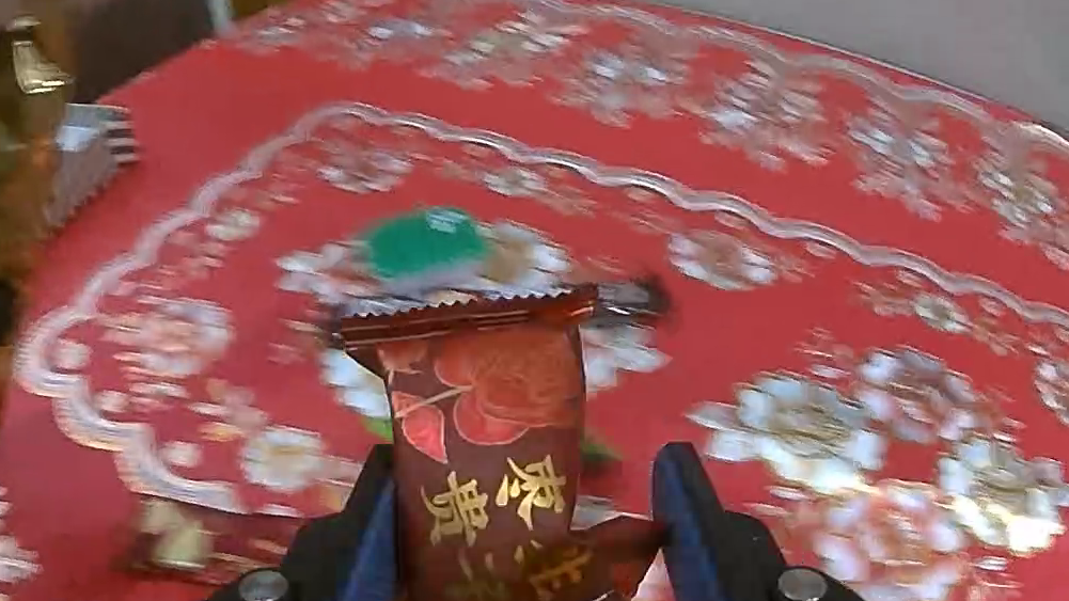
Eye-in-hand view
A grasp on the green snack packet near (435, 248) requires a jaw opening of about 5.2 cm.
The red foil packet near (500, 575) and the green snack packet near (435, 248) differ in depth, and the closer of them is the red foil packet.
